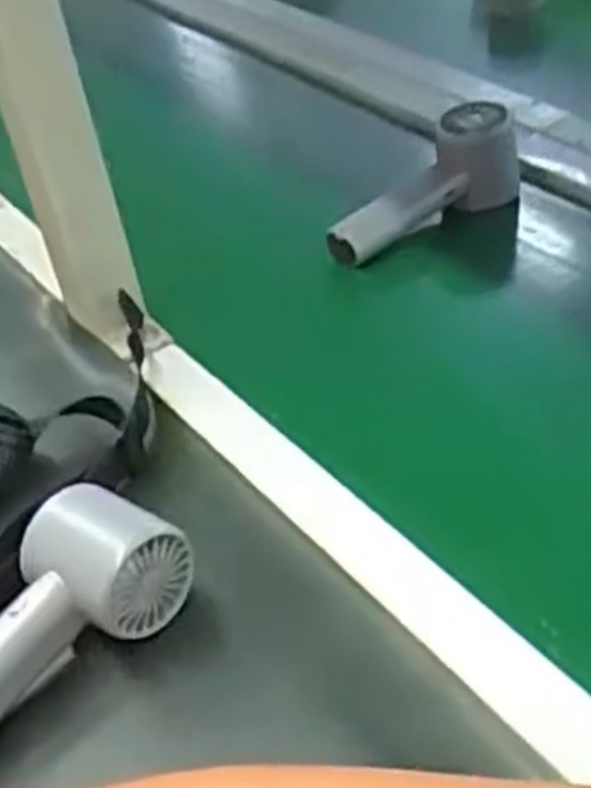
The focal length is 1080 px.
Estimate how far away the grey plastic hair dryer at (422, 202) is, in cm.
75.0
